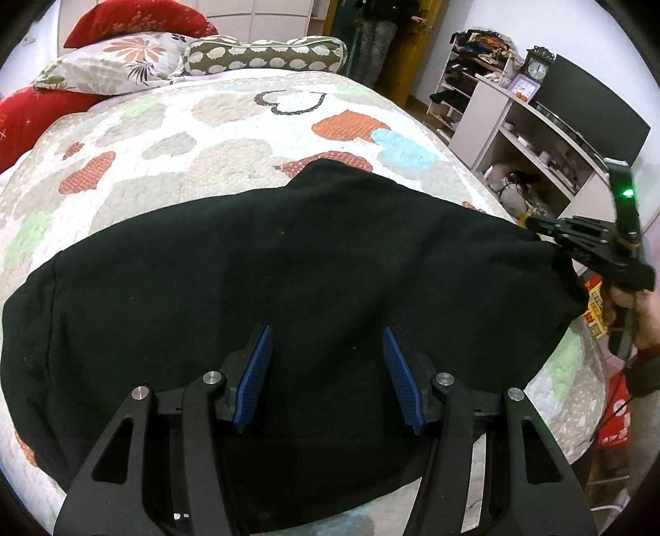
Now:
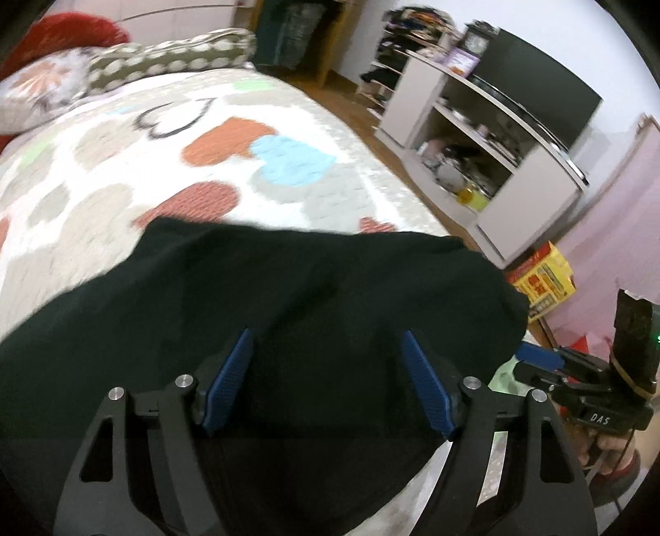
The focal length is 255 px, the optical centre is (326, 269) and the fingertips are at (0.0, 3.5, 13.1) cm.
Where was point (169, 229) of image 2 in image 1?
[333, 168]
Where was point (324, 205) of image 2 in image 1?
[435, 187]
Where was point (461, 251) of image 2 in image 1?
[536, 242]
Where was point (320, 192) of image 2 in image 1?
[430, 177]
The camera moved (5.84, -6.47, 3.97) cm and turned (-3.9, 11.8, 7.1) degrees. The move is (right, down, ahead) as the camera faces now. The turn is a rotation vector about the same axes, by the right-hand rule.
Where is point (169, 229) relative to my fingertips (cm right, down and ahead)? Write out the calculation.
Same point in image 1: (333, 168)
Lens distortion: too large to triangulate
Depth ≈ 14.3 cm
Right of the camera ≈ -10.3 cm
Down from the camera ≈ -2.6 cm
Offset = (right, down, depth) - fingertips = (-10.3, -2.6, 14.3) - (0.0, 3.5, 13.1) = (-10.3, -6.1, 1.2) cm
Between the fingers? no
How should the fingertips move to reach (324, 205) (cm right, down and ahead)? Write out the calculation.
Same point in image 1: (435, 187)
Lens distortion: too large to triangulate
Depth ≈ 23.6 cm
Right of the camera ≈ -0.2 cm
Down from the camera ≈ -6.1 cm
Offset = (right, down, depth) - fingertips = (-0.2, -6.1, 23.6) - (0.0, 3.5, 13.1) = (-0.2, -9.6, 10.5) cm
Between the fingers? no
